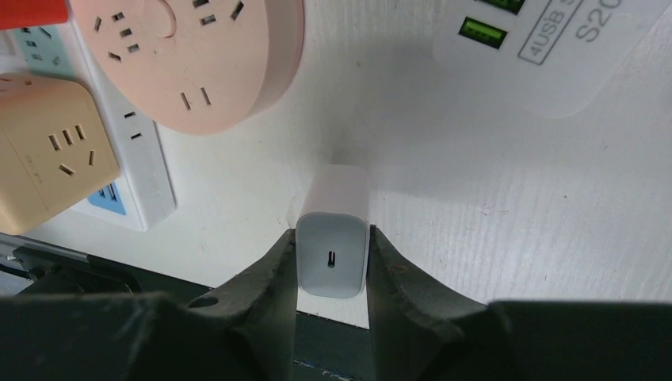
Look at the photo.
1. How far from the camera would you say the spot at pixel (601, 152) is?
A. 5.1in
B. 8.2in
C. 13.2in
A
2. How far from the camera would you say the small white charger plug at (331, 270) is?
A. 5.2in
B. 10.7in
A
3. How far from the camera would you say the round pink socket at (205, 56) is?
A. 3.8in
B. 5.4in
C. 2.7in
B
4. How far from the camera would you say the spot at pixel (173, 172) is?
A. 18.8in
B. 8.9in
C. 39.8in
B
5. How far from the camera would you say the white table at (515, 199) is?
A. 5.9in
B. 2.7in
A
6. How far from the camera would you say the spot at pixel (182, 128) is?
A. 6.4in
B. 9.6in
A
